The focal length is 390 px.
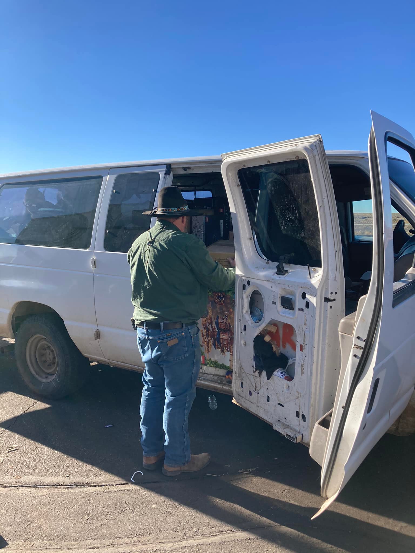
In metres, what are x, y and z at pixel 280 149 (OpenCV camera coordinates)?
(0.43, -0.75, 2.27)

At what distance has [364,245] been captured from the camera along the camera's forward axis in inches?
189

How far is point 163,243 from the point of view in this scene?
8.41ft

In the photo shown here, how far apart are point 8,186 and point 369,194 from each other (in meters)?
4.02

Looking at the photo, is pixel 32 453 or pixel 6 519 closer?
pixel 6 519

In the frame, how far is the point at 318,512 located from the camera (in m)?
1.98

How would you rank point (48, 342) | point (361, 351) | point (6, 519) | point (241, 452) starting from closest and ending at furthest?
point (361, 351) < point (6, 519) < point (241, 452) < point (48, 342)

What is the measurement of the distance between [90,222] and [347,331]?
2.45 metres

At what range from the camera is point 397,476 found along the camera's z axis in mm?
2699

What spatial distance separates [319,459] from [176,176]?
2.88 meters

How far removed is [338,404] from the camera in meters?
2.00

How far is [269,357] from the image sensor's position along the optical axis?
2521 mm

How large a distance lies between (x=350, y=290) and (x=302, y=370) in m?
1.20

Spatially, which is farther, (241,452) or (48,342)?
(48,342)

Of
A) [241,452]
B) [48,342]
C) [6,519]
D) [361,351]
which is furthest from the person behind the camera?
[48,342]

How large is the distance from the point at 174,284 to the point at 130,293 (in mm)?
762

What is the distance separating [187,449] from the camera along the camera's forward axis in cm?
284

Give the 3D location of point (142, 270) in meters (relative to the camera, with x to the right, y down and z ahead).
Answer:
(-0.45, -0.04, 2.67)

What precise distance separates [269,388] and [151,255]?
1.19 m

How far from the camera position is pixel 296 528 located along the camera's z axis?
7.59 feet

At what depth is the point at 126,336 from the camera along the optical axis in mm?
3332

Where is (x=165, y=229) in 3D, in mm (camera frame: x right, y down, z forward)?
(-292, -324, 2660)

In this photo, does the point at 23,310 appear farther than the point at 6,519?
Yes
